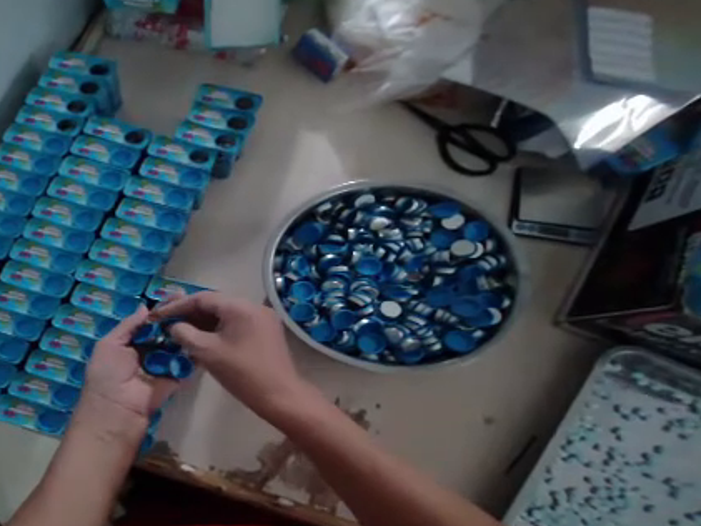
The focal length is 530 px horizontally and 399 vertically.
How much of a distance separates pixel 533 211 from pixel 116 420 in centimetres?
64.5

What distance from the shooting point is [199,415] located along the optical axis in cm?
61.5

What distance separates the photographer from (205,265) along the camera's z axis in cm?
64.3

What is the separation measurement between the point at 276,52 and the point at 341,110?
0.475 ft

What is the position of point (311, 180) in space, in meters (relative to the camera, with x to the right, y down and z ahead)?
(-0.056, -0.144, 0.739)

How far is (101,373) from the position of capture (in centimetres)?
39.4

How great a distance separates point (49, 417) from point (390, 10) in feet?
2.55

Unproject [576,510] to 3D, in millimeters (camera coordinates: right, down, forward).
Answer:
(243, 383, 739)

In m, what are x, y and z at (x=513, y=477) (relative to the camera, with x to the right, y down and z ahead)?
(0.175, 0.333, 0.720)

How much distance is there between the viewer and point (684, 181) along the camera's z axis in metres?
0.79

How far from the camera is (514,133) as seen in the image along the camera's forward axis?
855mm

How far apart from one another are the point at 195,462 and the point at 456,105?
0.70 meters

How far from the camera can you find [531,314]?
79.3 cm

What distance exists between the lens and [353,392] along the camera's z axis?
0.69 meters

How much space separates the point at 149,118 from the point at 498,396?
64.9cm

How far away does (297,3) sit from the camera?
804 mm

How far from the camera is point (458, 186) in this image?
2.685 ft
